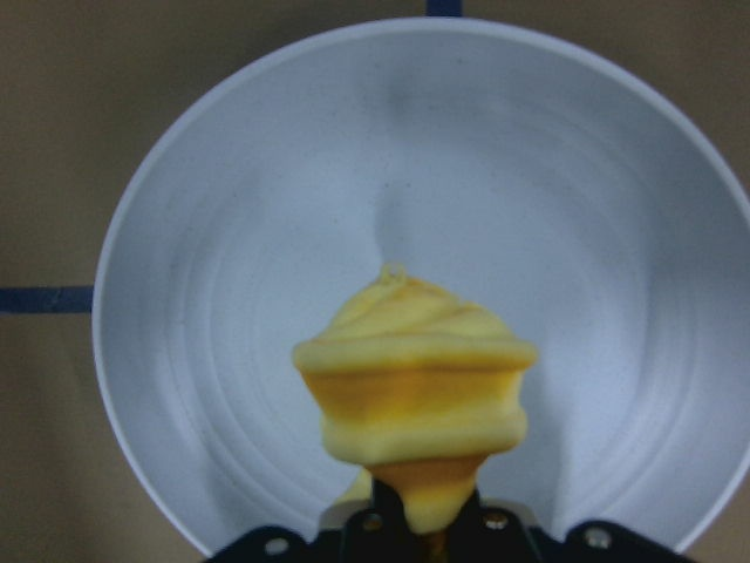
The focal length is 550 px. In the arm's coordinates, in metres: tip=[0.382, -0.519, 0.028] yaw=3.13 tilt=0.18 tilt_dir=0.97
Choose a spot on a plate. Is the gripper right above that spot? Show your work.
Plate: pixel (483, 155)
Where the gripper would land: (420, 420)
Offset right in the picture ≈ 0.019 m
Offset up in the picture ≈ 0.091 m
Picture right, in the arm's axes = (cos(yaw), sin(yaw)) = (cos(3.13), sin(3.13)) = (-1.000, 0.012)
Picture up, in the arm's axes = (-sin(yaw), cos(yaw)) = (-0.012, -1.000)
Move = offset right · picture right + offset up · picture up = 0.019 · (-1.000, 0.012) + 0.091 · (-0.012, -1.000) = (-0.020, -0.091) m
Goal = tip + move = (0.382, -0.519) + (-0.020, -0.091) = (0.362, -0.610) m
Distance to move = √((-0.020)² + (-0.091)²) = 0.093 m
Lined up (within 0.02 m)? 0.093 ≥ 0.02, so no
